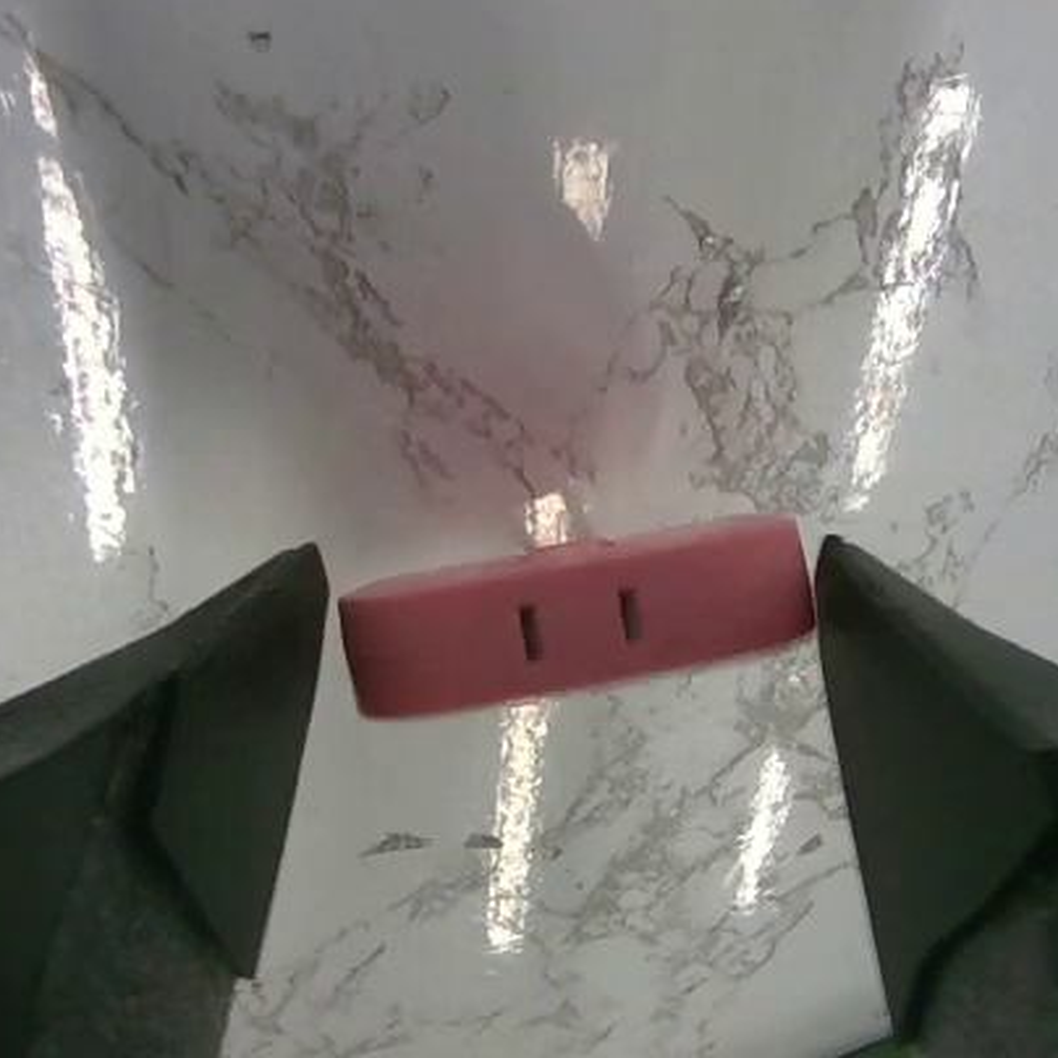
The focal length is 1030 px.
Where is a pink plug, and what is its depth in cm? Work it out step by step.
Pixel: (577, 616)
Endpoints: (349, 659), (807, 572)
Size in pixels = √((807 − 349)² + (659 − 572)²) = 466 px
Actual size ≈ 6.1 cm
Distance from the camera = focal length × actual size ÷ size in pixels = 1030 × 6.1 ÷ 466 = 13.5 cm
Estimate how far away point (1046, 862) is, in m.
0.076
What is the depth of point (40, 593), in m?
0.175
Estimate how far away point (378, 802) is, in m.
0.221
